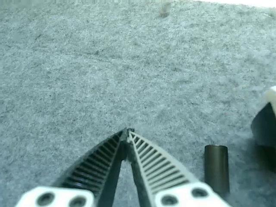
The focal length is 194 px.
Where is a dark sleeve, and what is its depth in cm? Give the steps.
Pixel: (216, 167)
Opposite edges: (205, 171), (228, 171)
Apparent size = 228 - 205 = 23 px
Actual size ≈ 1.8 cm
Distance = focal length · actual size / apparent size = 194 · 1.8 / 23 = 15.2 cm
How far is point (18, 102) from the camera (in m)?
0.214
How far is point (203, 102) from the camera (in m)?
0.184
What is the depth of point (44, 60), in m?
0.233
